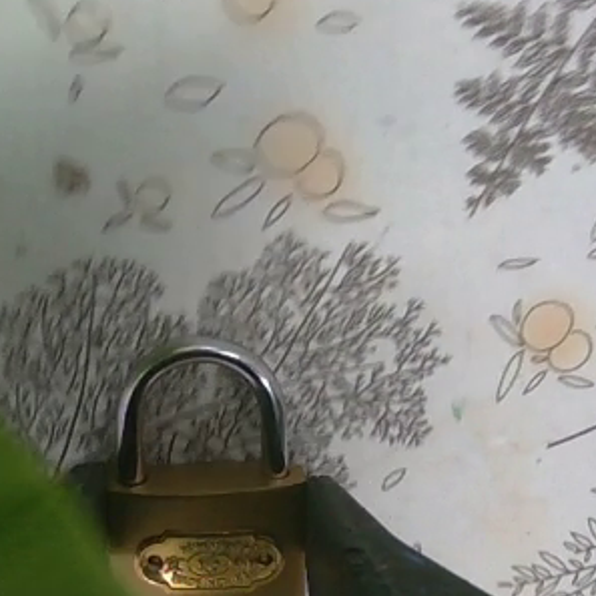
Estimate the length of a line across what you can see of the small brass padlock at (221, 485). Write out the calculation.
True size ≈ 3.5 cm
Edge pixels: (108, 488), (303, 484)
Size in pixels = √((303 - 108)² + (488 - 484)²) = 195 px
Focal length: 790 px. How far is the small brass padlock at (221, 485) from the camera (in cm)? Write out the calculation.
Depth = focal length × true size / size in pixels = 790 × 3.5 / 195 = 14.2 cm
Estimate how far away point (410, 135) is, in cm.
13.3
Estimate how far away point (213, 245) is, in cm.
13.7
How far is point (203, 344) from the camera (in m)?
0.143
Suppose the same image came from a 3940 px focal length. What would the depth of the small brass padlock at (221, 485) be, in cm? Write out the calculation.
Depth = focal length × true size / size in pixels = 3940 × 3.5 / 195 = 70.7 cm
